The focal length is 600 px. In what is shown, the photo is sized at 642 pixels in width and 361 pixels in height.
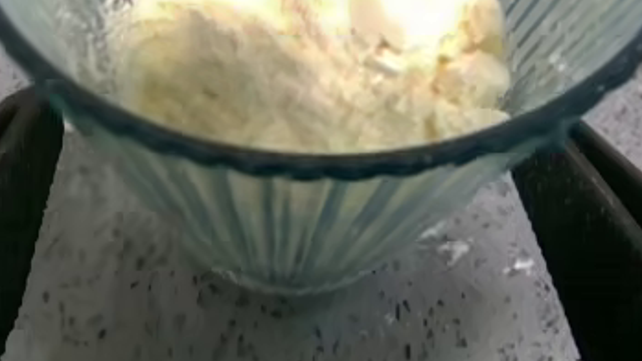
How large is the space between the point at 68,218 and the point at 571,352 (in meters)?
0.133

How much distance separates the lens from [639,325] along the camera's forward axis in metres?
0.092

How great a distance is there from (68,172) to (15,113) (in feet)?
0.224

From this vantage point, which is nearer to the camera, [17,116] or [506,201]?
[17,116]

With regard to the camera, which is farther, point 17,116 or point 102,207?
point 102,207

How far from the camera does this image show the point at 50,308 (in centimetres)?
15.1

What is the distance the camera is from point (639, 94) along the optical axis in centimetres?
18.2

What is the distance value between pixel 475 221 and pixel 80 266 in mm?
107

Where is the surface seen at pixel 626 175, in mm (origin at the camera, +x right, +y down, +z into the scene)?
(48, -1, 103)

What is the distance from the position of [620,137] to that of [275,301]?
0.106 meters

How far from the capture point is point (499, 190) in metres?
0.171

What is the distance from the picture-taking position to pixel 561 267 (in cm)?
11.1

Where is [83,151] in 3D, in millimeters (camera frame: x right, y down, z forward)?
(-69, -8, 166)

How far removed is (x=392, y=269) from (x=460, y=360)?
0.086 ft

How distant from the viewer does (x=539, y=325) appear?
0.160 m

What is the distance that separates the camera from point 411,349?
15.7 cm

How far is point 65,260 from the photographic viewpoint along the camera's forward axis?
155 mm

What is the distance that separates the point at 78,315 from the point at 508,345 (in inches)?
4.28

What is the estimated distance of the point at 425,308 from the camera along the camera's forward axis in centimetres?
16.0

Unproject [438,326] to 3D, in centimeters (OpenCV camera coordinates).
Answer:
(2.9, 3.6, 15.9)
